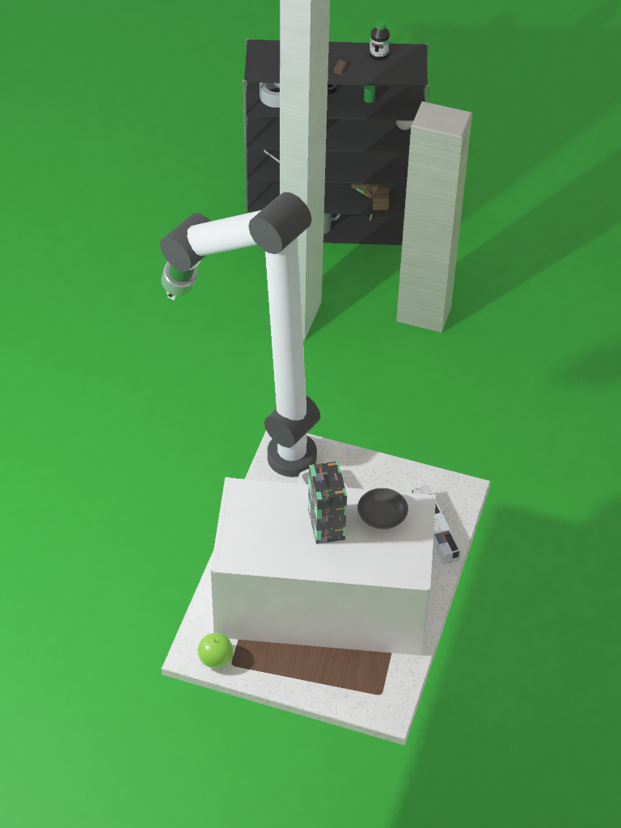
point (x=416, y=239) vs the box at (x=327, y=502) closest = box at (x=327, y=502)
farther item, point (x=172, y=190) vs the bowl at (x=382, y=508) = point (x=172, y=190)
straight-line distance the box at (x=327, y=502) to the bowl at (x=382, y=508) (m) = 0.22
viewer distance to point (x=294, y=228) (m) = 3.88
